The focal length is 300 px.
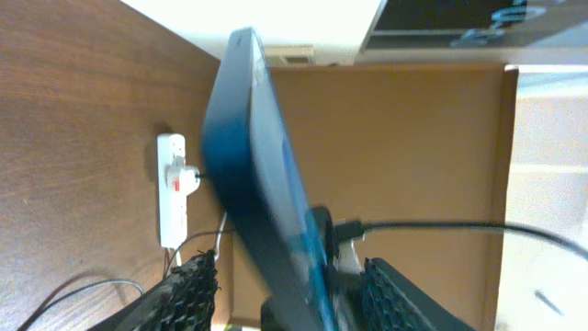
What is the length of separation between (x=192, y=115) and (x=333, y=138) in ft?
1.35

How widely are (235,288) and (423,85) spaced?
86.2cm

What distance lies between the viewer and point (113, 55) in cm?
41.2

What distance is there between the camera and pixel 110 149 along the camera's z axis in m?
0.41

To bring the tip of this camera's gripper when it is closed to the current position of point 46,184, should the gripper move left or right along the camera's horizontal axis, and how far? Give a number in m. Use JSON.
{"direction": "left", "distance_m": 0.266}

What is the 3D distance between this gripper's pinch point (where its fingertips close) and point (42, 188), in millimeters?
344

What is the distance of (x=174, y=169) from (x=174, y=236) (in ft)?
0.41

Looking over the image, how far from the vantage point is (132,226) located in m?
0.46

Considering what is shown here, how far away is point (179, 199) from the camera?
21.82 inches

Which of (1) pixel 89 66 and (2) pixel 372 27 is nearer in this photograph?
(1) pixel 89 66

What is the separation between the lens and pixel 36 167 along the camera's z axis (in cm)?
30.6

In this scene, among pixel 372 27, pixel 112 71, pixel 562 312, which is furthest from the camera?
pixel 562 312

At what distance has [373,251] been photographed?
897 millimetres

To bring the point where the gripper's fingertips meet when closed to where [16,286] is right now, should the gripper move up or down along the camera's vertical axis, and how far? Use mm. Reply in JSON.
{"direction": "down", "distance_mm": 85}

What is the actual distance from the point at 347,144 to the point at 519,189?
1.73 meters

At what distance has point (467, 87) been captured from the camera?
0.83 metres

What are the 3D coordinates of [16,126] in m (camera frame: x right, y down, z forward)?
(-0.269, -0.038, 0.286)

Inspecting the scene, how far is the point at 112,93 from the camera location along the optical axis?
1.352ft

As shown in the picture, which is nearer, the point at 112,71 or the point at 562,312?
the point at 112,71

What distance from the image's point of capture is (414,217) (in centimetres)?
87.3

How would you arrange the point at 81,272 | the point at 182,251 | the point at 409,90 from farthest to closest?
1. the point at 409,90
2. the point at 182,251
3. the point at 81,272

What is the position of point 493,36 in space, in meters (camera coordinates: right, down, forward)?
(0.487, -0.317, 0.721)

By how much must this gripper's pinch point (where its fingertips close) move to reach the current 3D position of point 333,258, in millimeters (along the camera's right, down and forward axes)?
(28, 32, 115)

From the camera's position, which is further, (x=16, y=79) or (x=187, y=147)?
(x=187, y=147)

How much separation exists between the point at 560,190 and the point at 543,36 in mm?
1725

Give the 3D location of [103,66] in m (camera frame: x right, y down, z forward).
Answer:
(-0.255, -0.132, 0.394)

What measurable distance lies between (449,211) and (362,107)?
39.5 cm
